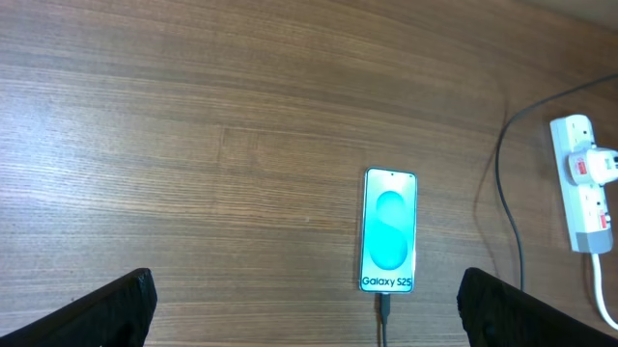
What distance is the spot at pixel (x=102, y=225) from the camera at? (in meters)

0.300 meters

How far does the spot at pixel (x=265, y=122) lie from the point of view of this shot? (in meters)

0.359 meters

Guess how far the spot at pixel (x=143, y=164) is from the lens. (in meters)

0.317 meters

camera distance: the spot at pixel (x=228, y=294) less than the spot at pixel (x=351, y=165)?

yes

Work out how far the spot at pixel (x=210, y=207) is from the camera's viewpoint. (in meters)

0.330 meters

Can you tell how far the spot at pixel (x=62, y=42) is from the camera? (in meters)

0.311 meters

